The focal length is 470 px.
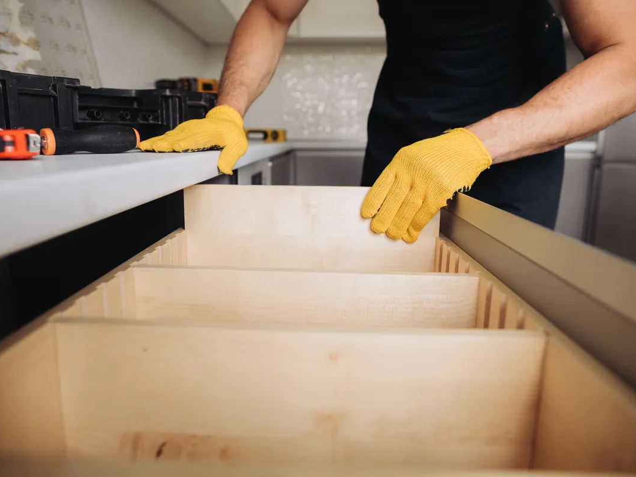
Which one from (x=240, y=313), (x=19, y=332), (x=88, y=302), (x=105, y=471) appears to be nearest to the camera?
(x=105, y=471)

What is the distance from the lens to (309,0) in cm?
270

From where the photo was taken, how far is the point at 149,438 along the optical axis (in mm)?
474

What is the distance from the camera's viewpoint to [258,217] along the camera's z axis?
928 mm

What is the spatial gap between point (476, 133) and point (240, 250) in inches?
20.7

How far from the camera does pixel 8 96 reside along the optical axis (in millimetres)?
704

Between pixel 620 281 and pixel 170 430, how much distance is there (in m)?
0.43

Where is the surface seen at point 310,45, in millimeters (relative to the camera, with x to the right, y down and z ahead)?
(-48, -1249, 3004)

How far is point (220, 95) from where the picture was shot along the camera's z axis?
130 cm

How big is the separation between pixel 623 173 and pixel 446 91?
5.22 ft

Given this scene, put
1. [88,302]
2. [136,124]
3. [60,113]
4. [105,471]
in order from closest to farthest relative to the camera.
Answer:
[105,471] < [88,302] < [60,113] < [136,124]

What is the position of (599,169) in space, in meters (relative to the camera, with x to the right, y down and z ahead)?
(1.50, -0.37, 2.53)

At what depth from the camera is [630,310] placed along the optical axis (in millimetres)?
342

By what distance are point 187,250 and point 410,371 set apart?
0.62m

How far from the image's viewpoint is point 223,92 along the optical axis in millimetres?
1302

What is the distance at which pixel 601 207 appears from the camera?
8.25 feet

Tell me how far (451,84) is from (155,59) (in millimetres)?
1430

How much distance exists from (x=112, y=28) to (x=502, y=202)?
148 centimetres

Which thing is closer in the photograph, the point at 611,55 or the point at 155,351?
the point at 155,351

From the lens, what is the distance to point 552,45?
123cm

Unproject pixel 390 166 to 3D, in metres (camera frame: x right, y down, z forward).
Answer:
(0.14, -0.14, 0.89)

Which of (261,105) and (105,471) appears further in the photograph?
(261,105)

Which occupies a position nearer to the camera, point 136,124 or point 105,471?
point 105,471
